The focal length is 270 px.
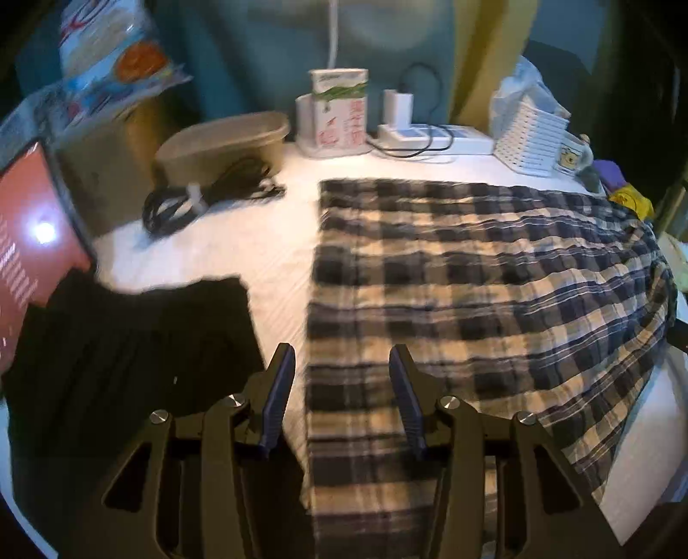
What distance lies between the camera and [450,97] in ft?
1.028

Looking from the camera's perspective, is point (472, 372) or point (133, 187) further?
point (133, 187)

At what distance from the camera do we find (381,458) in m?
0.108

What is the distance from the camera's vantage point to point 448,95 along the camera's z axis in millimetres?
307

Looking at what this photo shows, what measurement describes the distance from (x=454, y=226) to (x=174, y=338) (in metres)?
0.225

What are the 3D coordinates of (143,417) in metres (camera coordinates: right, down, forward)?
(-0.111, 0.074, 0.103)

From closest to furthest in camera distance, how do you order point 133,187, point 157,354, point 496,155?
point 157,354 → point 133,187 → point 496,155

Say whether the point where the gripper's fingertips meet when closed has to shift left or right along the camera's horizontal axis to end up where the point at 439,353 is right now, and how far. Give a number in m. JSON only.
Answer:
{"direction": "right", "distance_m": 0.058}

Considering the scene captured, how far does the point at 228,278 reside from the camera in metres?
0.168

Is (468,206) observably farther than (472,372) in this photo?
Yes

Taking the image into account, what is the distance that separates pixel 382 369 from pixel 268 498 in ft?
0.311

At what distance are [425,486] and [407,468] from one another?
0.54 inches

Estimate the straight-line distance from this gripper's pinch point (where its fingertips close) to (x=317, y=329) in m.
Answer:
0.030

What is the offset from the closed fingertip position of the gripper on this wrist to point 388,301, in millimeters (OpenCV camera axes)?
(30, -24, 38)

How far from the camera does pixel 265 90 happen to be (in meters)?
0.286

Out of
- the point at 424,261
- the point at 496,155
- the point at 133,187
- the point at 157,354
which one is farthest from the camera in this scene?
the point at 496,155

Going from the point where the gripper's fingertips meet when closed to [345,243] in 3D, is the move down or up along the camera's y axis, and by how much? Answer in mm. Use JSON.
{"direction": "up", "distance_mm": 65}

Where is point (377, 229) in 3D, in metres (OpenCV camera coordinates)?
(0.028, -0.044, 0.206)

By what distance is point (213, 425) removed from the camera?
0.064 metres

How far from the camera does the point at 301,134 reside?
13.01 inches

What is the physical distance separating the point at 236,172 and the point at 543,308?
0.308 metres

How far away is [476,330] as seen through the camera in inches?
6.06

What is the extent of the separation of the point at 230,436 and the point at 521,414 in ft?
0.297

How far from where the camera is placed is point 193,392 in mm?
116

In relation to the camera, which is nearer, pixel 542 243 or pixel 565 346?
pixel 565 346

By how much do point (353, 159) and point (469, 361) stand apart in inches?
10.92

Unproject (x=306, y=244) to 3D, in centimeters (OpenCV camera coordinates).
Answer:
(-2.9, -3.3, 21.4)
